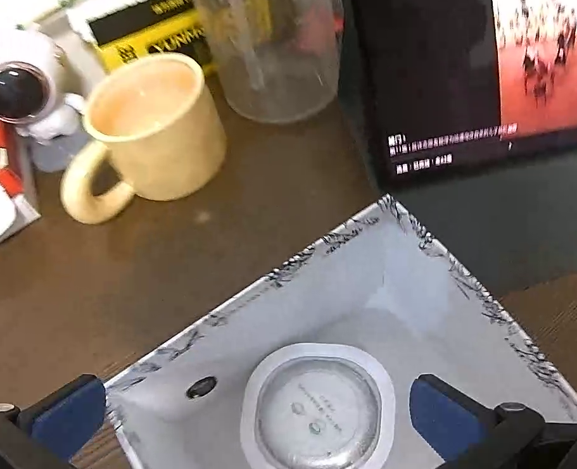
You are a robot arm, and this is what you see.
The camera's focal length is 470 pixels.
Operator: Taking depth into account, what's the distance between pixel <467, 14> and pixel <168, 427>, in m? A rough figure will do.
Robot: 0.30 m.
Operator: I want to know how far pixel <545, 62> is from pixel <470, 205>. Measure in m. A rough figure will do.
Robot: 0.12 m.
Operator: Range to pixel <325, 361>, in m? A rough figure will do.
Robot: 0.24 m.
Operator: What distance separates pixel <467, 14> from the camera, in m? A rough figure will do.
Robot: 0.26 m.
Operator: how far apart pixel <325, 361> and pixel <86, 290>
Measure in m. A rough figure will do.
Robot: 0.19 m.
